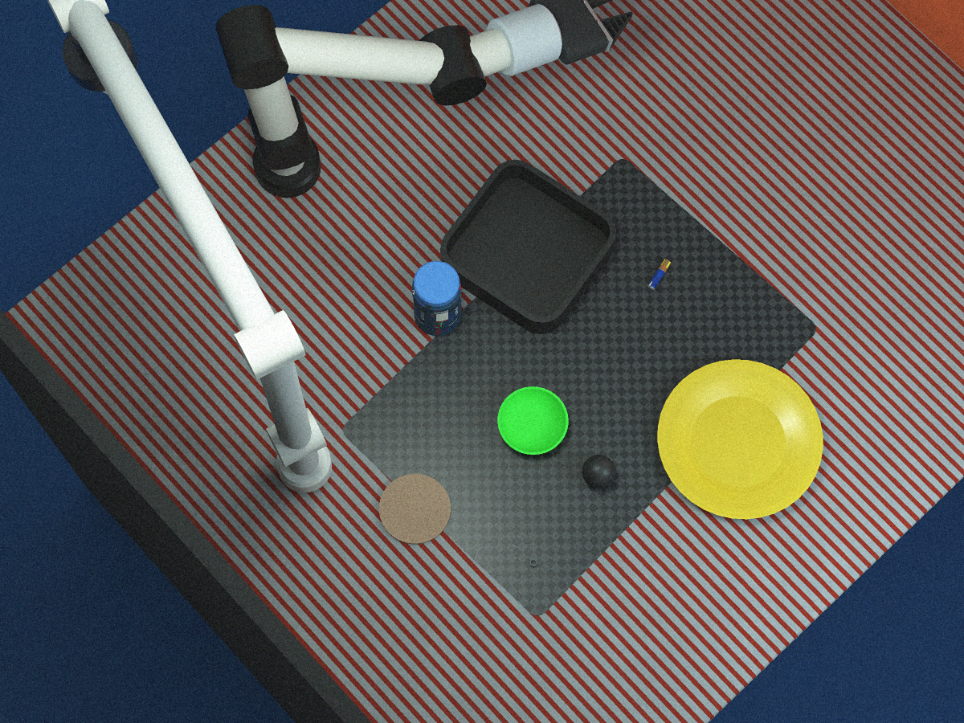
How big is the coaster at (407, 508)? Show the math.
Real span ~ 9.0 cm
Endpoints: (379, 508), (450, 508)
Apparent span = 450 - 379 = 71 px
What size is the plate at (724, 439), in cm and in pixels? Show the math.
Real span ~ 21.1 cm
Endpoints: (657, 439), (822, 439)
Apparent span = 822 - 657 = 165 px
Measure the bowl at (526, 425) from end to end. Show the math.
Real span ~ 8.8 cm
Endpoints: (508, 444), (557, 396)
Apparent span = sqrt((557 - 508)**2 + (444 - 396)**2) = 69 px
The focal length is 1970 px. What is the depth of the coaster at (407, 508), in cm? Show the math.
Distance from the camera = focal length * real span / apparent span = 1970 * 9.0 / 71 = 249.7 cm
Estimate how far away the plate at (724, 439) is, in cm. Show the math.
Distance from the camera = focal length * real span / apparent span = 1970 * 21.1 / 165 = 251.9 cm
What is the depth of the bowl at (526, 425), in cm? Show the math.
Distance from the camera = focal length * real span / apparent span = 1970 * 8.8 / 69 = 251.2 cm
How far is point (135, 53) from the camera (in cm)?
242.8
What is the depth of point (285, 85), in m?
2.407
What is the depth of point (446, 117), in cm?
267.9
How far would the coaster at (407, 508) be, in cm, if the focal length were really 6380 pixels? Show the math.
Distance from the camera = focal length * real span / apparent span = 6380 * 9.0 / 71 = 808.7 cm
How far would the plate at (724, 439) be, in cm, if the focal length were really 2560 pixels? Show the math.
Distance from the camera = focal length * real span / apparent span = 2560 * 21.1 / 165 = 327.4 cm
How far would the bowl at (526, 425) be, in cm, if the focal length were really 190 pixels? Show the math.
Distance from the camera = focal length * real span / apparent span = 190 * 8.8 / 69 = 24.2 cm
